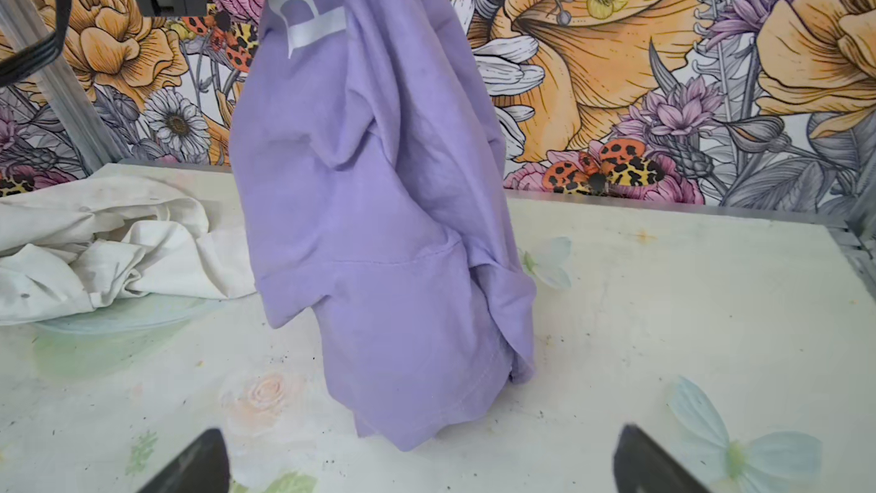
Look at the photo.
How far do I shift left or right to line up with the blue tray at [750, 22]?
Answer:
There isn't a blue tray in this view.
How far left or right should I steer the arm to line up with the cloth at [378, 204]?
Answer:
left: 0.8in
